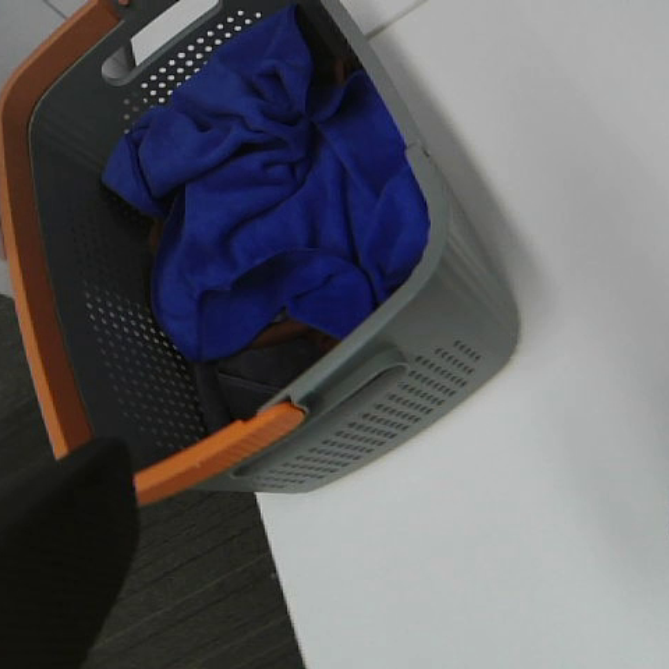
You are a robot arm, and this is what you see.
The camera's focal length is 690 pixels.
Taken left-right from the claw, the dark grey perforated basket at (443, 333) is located 2.5 centimeters to the right.
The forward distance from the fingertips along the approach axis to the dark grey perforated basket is 25.3 centimeters.
